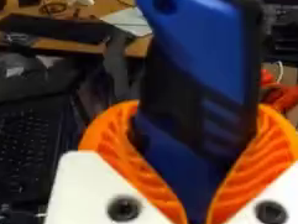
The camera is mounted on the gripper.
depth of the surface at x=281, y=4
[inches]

98.1 inches

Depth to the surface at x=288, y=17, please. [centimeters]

361.9 centimeters

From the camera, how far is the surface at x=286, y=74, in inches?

53.3 inches

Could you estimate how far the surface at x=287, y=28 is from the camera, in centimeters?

340.8 centimeters

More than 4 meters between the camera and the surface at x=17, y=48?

nope

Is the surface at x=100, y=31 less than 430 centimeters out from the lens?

yep

